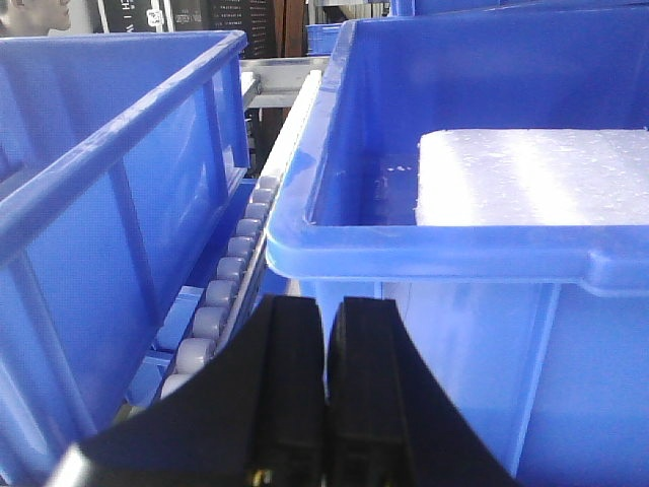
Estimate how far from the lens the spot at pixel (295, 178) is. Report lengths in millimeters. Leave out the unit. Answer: 229
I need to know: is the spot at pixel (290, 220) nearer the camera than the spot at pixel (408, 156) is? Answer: yes
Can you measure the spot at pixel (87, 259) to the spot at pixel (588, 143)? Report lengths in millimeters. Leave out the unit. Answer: 431
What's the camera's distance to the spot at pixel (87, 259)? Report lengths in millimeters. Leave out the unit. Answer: 289
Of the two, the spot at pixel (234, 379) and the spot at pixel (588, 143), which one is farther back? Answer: spot at pixel (588, 143)
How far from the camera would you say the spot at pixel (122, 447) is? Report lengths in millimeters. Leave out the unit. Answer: 67
